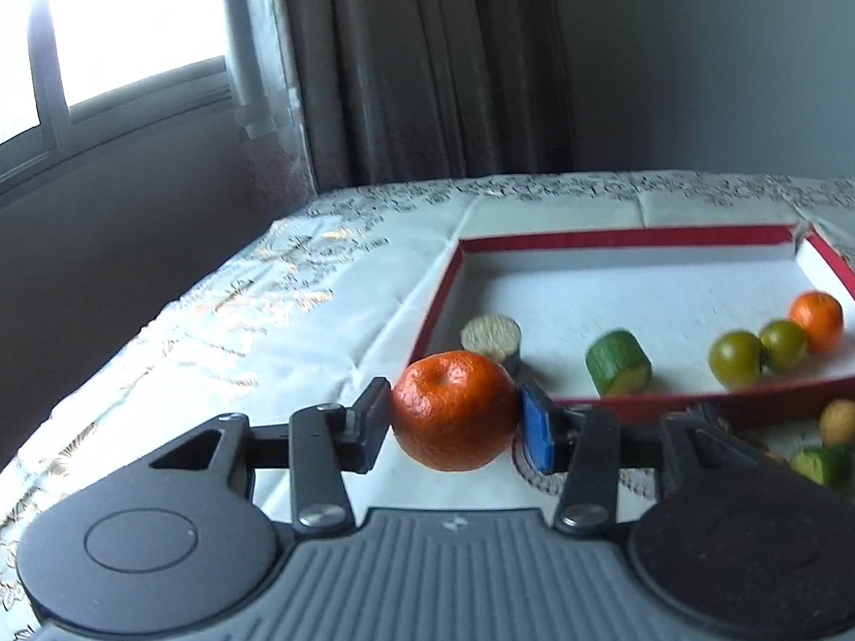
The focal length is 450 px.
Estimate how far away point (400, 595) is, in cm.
4.6
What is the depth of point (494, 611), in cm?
4.3
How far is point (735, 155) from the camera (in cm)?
97.1
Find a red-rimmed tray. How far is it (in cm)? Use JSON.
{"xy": [675, 286], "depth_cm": 32.0}
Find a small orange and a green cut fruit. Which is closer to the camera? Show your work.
Small orange: pixel (455, 403), depth ≈ 12.4 cm
Green cut fruit: pixel (618, 365), depth ≈ 22.2 cm
Compare the depths: 12.4 < 22.2
Closer: small orange
